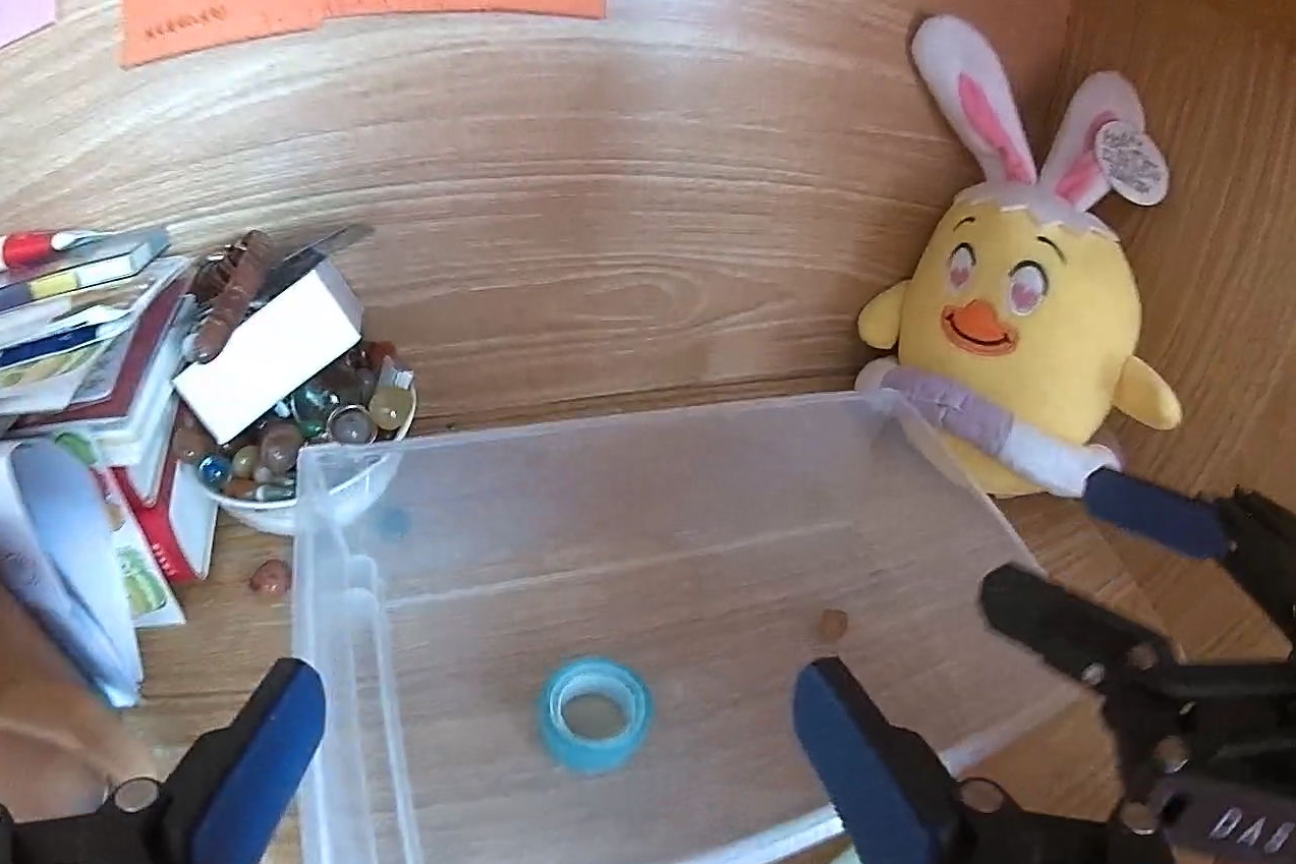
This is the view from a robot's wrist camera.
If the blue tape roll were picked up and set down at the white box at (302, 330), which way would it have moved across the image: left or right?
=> left
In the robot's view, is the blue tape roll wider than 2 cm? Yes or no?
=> Yes.
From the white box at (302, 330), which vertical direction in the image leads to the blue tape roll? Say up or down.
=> down
